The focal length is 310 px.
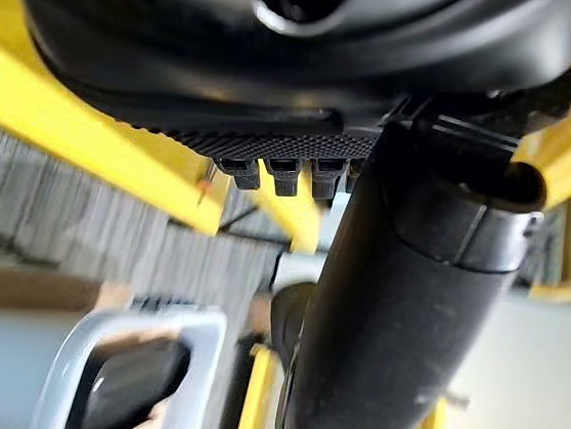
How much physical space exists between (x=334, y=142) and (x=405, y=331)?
48 mm

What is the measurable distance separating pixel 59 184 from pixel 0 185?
0.126m

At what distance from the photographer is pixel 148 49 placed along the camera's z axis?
5.2 centimetres

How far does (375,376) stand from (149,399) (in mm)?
665

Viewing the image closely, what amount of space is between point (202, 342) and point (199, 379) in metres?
0.079

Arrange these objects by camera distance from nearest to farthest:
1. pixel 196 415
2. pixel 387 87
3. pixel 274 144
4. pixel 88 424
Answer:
pixel 387 87 → pixel 274 144 → pixel 88 424 → pixel 196 415

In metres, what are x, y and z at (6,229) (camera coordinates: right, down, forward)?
(-0.612, 0.034, 0.735)

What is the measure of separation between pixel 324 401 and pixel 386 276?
38 mm

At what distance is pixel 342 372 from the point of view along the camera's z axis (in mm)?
71

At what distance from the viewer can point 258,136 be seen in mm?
81

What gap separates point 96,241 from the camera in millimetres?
948

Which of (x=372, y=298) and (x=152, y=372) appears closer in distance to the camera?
(x=372, y=298)

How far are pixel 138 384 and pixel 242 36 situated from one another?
653mm

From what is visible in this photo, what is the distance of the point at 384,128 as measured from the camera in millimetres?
60

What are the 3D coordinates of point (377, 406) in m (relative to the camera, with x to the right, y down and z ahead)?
(0.022, 0.046, 0.072)

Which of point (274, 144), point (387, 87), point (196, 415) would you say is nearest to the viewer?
point (387, 87)

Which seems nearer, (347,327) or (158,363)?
(347,327)

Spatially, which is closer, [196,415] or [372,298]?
[372,298]

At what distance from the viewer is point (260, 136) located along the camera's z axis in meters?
0.080

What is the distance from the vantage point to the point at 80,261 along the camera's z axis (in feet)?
2.988

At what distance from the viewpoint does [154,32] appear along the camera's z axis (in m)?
0.050

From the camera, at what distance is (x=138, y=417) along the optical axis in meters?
0.574

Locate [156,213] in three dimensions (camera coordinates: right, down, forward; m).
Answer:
(-0.463, -0.003, 1.160)
